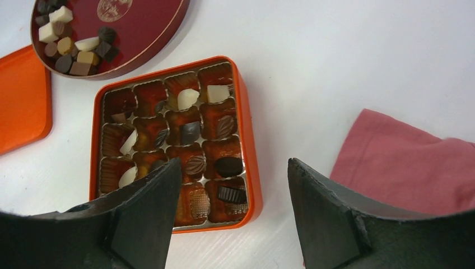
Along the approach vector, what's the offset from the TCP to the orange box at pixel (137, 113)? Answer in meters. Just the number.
0.127
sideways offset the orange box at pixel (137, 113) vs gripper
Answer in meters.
left: 0.120
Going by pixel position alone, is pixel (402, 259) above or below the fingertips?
below
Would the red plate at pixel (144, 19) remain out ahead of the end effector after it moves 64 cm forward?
no
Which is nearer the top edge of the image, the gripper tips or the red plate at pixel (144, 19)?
the red plate at pixel (144, 19)
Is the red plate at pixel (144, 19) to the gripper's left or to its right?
left
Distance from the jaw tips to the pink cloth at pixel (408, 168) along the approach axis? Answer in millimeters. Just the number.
47
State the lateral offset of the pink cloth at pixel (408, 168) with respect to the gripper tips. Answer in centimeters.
right: 17.6
